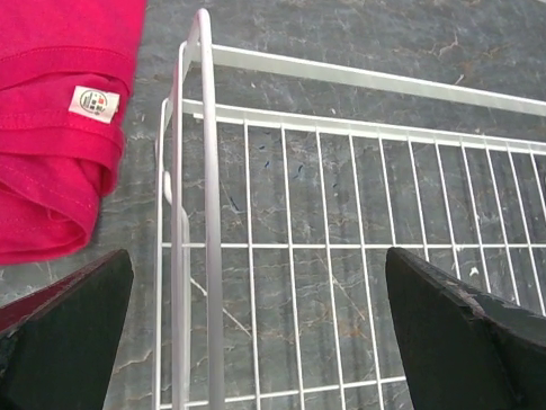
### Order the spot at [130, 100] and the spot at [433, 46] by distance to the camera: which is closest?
the spot at [130, 100]

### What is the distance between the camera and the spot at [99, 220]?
0.277 m

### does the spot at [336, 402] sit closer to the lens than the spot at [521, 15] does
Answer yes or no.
yes

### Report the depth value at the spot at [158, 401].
0.260 m

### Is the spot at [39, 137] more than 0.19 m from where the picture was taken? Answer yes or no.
yes

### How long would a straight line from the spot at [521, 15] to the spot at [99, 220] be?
0.529 m

